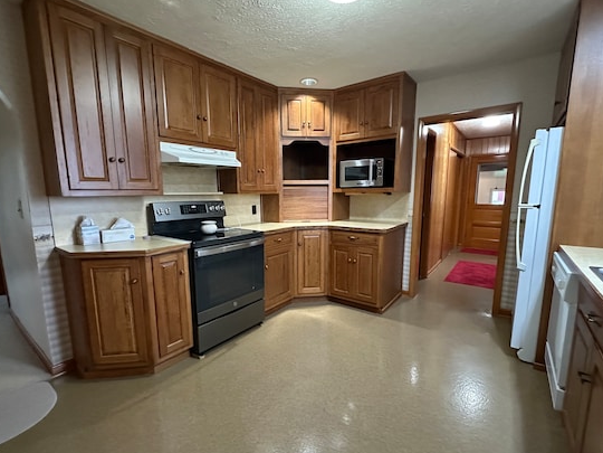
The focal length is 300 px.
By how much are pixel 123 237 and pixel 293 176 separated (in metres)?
2.15

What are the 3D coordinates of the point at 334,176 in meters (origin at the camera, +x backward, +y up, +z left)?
(-3.62, 0.59, -0.39)

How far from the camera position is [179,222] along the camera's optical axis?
2.77 metres

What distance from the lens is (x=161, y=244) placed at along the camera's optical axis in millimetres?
2152

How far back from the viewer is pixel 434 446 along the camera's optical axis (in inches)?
60.0

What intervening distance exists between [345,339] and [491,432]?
1209 millimetres

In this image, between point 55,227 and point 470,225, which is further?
point 470,225

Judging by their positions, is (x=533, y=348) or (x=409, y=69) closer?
(x=533, y=348)

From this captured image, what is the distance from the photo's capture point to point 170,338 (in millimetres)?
2180

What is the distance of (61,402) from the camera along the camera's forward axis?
1.83m

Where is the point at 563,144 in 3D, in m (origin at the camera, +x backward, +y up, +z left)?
(-1.97, 0.52, -1.67)

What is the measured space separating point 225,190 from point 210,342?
4.99 feet

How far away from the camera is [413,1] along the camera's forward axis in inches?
75.7

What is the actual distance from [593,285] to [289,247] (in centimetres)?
243

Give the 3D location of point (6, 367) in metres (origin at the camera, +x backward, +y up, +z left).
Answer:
(-2.18, -1.06, 2.23)

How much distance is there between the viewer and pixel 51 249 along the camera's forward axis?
2042 millimetres

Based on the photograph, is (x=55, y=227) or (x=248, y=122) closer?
(x=55, y=227)

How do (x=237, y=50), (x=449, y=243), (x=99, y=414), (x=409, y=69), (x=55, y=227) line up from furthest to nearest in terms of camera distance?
1. (x=449, y=243)
2. (x=409, y=69)
3. (x=237, y=50)
4. (x=55, y=227)
5. (x=99, y=414)

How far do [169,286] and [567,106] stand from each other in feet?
9.53

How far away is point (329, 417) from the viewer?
1716mm

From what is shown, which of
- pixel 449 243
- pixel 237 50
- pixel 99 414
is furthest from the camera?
pixel 449 243

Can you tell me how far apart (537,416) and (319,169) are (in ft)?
10.1

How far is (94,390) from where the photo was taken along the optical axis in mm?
1938
